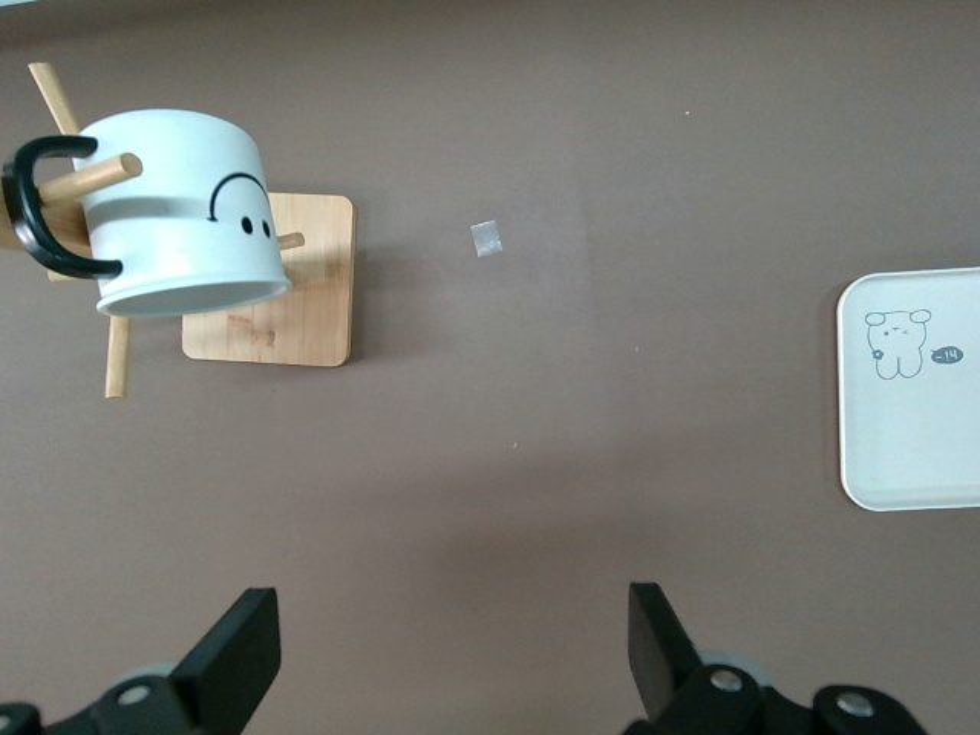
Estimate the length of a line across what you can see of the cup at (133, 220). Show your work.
Real size ≈ 11.0 cm
Edges: (27, 246), (265, 189)
Size in pixels = sqrt((265 - 27)^2 + (246 - 189)^2) = 245 px
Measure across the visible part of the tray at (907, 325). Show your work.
Real size ≈ 21.9 cm
Edges: (908, 273), (908, 509)
Size in pixels = 509 - 273 = 236 px
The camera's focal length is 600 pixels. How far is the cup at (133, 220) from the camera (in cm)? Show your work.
Depth = focal length * real size / size in pixels = 600 * 11.0 / 245 = 26.9 cm
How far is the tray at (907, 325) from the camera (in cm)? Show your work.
Depth = focal length * real size / size in pixels = 600 * 21.9 / 236 = 55.7 cm
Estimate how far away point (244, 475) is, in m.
0.581
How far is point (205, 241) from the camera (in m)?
0.285
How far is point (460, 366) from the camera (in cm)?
56.5
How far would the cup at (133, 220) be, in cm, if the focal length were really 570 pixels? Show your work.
Depth = focal length * real size / size in pixels = 570 * 11.0 / 245 = 25.6 cm
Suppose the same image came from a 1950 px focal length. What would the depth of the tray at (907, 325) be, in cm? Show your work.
Depth = focal length * real size / size in pixels = 1950 * 21.9 / 236 = 181.0 cm
